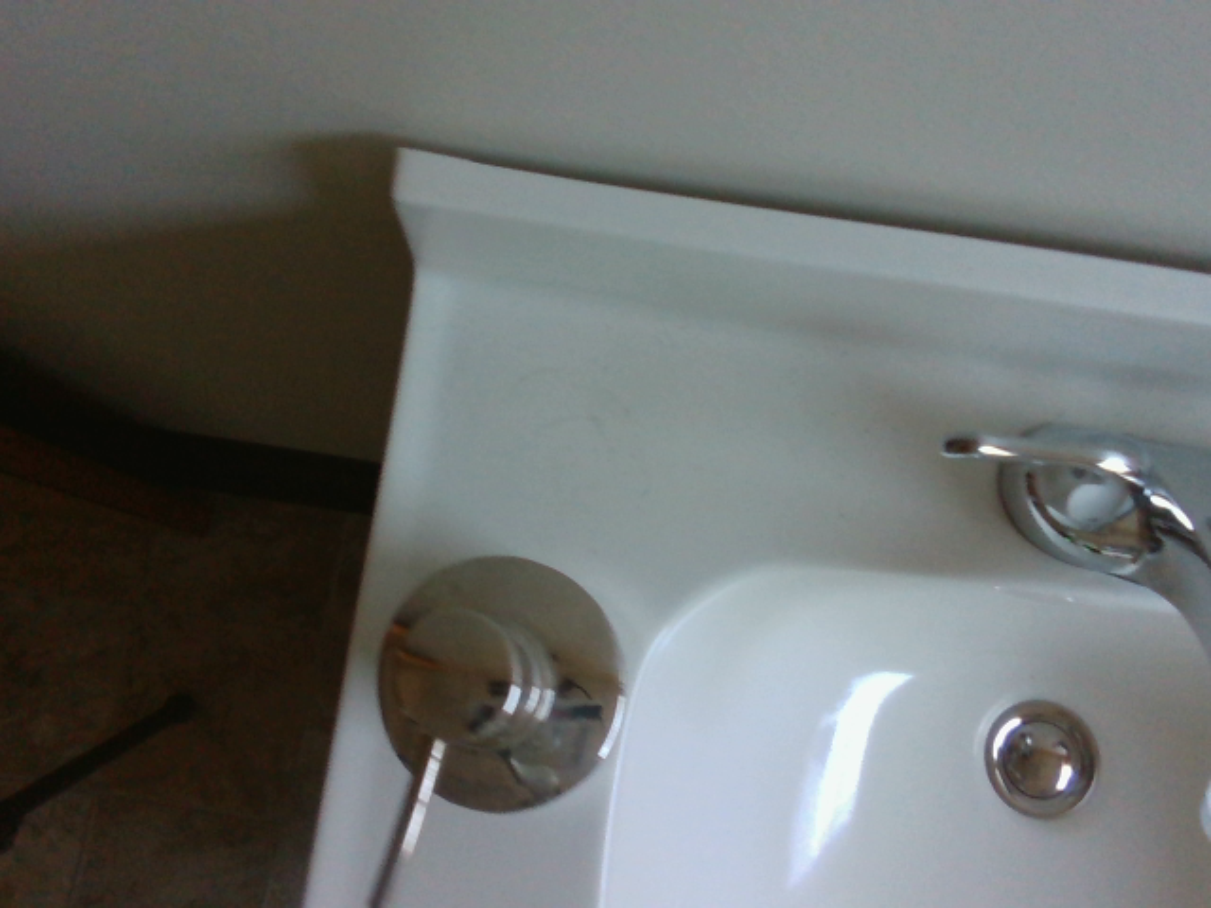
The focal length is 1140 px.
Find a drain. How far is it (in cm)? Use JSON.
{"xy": [1041, 755], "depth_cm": 54.6}
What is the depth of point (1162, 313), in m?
0.411
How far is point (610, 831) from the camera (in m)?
0.431
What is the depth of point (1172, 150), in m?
0.361
